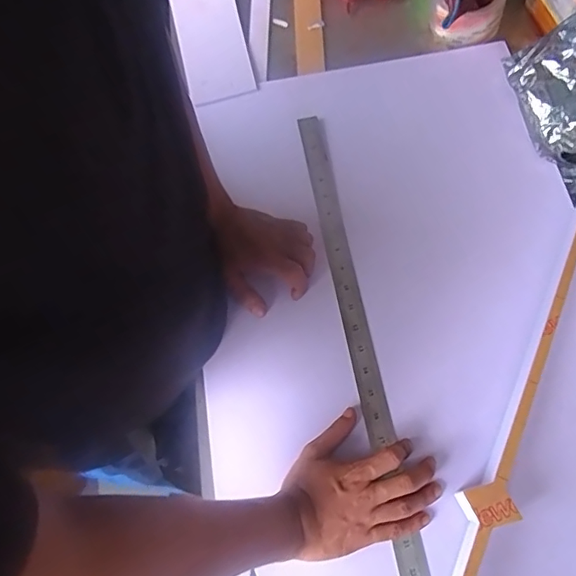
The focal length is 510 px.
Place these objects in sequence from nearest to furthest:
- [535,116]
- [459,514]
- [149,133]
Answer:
1. [149,133]
2. [459,514]
3. [535,116]

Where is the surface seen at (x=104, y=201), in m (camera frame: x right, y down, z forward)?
(-0.142, -0.068, 0.437)

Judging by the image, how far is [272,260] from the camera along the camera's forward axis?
58.7cm

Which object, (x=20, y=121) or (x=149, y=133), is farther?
(x=149, y=133)

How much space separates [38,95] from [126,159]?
71 millimetres

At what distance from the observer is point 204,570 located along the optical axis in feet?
1.198

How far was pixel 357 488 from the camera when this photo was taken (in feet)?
1.586

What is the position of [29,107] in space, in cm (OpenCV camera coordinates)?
(-17.8, -12.6, 39.5)

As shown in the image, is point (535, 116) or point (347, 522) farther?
point (535, 116)

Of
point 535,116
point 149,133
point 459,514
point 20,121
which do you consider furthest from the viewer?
point 535,116

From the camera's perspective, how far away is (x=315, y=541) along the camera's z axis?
47.2cm

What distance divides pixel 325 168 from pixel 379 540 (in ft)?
1.438

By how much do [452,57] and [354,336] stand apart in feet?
1.456

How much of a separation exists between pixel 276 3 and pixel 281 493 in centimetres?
70.8

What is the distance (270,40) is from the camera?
792 millimetres

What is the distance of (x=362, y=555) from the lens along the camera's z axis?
495 millimetres

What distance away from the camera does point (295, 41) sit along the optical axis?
78.3 cm

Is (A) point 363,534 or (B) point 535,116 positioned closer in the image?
(A) point 363,534

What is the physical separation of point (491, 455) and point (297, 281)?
280 mm

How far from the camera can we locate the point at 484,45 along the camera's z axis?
0.710 metres

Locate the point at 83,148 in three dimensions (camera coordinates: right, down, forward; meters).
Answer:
(-0.152, -0.106, 0.422)

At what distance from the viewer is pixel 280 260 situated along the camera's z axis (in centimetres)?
58.5
